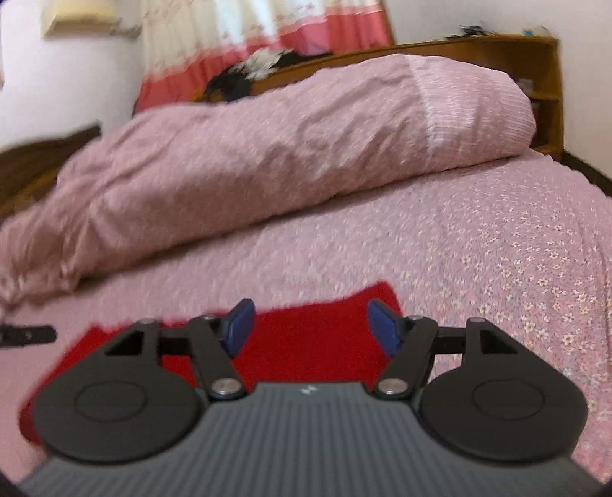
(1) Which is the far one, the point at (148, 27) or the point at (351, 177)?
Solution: the point at (148, 27)
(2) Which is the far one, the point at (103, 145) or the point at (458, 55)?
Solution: the point at (458, 55)
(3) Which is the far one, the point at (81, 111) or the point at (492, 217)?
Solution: the point at (81, 111)
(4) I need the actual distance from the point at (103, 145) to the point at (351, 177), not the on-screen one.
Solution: 100.2 centimetres
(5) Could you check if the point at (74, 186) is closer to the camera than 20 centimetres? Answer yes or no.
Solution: no
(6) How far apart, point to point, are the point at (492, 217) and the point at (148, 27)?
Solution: 291.5 centimetres
